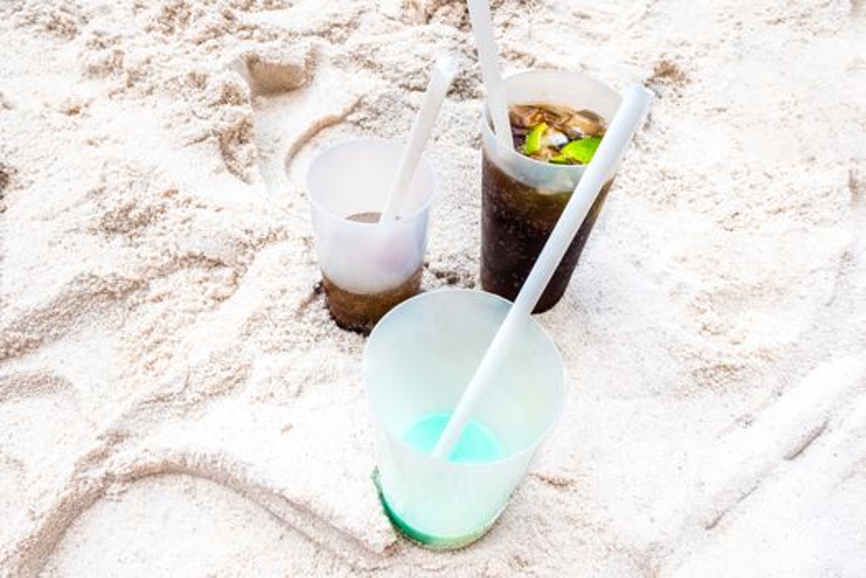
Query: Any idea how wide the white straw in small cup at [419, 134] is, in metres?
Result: 0.008 m
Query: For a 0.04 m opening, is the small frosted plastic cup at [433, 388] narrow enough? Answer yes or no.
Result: No
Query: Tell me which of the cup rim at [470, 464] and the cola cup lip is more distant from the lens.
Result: The cola cup lip
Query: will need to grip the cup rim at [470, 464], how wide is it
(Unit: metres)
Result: 0.091 m
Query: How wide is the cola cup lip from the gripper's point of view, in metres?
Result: 0.073 m
